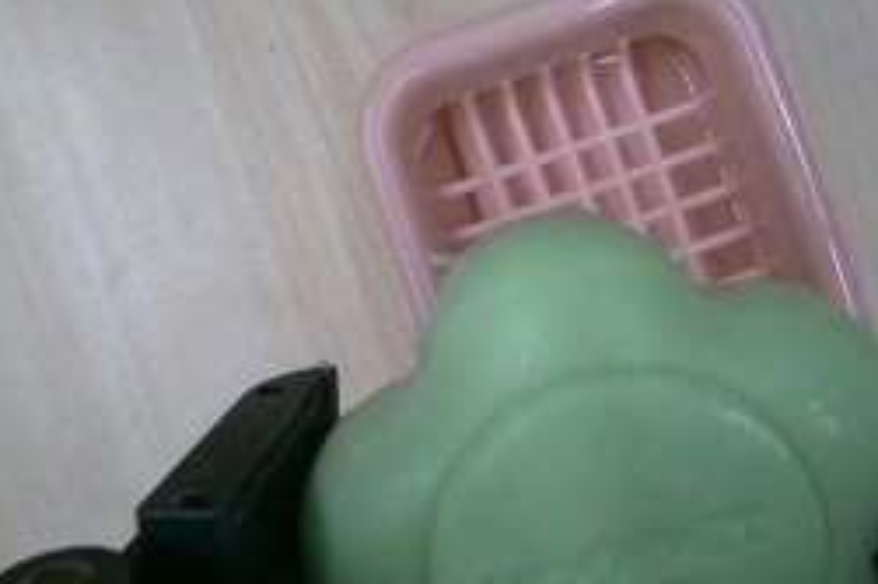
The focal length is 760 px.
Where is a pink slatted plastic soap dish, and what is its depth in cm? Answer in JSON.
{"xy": [596, 103], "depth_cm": 16.2}
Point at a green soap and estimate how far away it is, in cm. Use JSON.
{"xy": [603, 498], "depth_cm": 6.8}
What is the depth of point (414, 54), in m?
0.14
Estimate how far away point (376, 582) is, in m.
0.07
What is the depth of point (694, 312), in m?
0.07
